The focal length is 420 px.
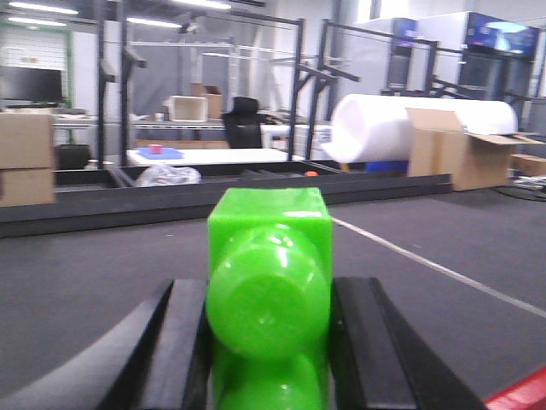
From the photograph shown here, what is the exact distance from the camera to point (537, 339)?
2.249 ft

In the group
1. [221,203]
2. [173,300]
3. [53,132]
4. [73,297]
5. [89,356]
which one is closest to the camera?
[89,356]

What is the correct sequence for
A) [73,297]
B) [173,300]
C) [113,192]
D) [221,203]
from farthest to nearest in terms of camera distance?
[113,192] → [73,297] → [221,203] → [173,300]

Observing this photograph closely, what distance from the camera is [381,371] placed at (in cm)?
8.0

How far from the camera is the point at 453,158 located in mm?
1754

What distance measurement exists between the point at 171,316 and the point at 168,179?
1279mm

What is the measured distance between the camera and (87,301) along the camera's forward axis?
0.74m

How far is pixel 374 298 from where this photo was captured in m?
0.10

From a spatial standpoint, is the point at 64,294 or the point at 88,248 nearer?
the point at 64,294

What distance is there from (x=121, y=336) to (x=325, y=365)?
0.165 feet

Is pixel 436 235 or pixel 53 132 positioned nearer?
pixel 53 132

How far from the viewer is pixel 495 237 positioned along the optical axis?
3.884 ft

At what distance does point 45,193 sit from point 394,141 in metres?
1.53

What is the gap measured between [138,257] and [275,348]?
0.89 metres

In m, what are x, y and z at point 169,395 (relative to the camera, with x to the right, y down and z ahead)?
(-0.017, 0.039, 0.079)

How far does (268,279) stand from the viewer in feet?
0.30

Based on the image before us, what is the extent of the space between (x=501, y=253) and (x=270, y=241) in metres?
1.14

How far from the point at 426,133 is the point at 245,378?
1887 millimetres

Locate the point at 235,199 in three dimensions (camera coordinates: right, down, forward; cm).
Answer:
(-0.8, 0.4, 13.4)

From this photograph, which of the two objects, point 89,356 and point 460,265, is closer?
point 89,356

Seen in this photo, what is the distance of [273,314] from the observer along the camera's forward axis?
0.09 meters

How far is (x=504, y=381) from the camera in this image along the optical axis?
0.58m

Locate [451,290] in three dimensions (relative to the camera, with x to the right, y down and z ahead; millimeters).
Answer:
(381, 211, 850)
